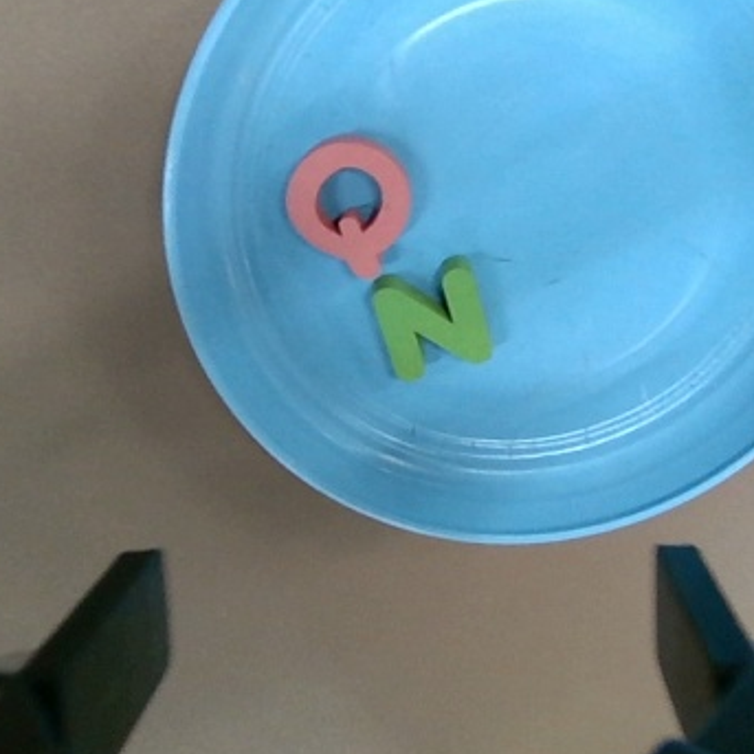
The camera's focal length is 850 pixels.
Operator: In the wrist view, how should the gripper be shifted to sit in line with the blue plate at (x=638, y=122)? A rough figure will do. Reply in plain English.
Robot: Move 6 centimetres right and 9 centimetres up to align with the blue plate.
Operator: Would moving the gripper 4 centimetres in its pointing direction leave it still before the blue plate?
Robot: Yes.
